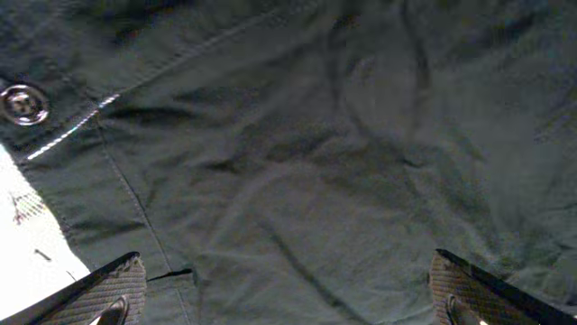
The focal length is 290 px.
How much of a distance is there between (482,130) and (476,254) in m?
0.11

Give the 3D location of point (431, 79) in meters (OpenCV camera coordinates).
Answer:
(0.075, -0.044, 0.155)

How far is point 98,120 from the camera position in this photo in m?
0.14

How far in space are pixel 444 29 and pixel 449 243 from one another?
153mm

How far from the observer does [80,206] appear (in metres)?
0.15

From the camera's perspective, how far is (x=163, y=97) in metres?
0.14

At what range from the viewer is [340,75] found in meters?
0.15

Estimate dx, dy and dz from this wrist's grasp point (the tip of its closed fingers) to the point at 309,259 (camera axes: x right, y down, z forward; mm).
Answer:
(14, 32, 105)

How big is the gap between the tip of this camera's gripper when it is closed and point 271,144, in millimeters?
75

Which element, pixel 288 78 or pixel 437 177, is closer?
pixel 288 78

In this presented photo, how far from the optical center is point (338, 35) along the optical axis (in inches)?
5.37

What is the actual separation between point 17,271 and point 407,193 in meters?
0.23

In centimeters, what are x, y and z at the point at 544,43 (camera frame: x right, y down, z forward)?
(13.7, -6.5, 15.7)

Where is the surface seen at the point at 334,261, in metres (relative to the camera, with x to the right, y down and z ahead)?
(0.031, 0.069, 0.205)

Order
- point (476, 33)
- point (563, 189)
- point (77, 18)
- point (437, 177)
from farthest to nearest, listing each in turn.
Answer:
point (563, 189) > point (437, 177) > point (476, 33) > point (77, 18)

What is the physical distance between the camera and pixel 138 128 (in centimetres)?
14.0

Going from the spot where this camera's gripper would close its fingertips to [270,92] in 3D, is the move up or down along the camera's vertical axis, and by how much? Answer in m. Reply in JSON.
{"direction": "up", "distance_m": 0.068}

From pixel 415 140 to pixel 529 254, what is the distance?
17.2 centimetres

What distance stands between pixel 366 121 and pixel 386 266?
0.12m

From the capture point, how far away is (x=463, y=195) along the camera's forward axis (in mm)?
198

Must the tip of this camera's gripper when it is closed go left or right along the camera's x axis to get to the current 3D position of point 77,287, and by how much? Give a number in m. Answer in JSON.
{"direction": "left", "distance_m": 0.050}

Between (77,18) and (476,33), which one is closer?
(77,18)

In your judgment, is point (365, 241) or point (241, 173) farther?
point (365, 241)

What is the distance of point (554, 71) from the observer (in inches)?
6.53

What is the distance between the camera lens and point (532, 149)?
0.624 ft

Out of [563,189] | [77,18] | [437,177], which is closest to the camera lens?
[77,18]

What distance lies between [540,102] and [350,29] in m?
0.13
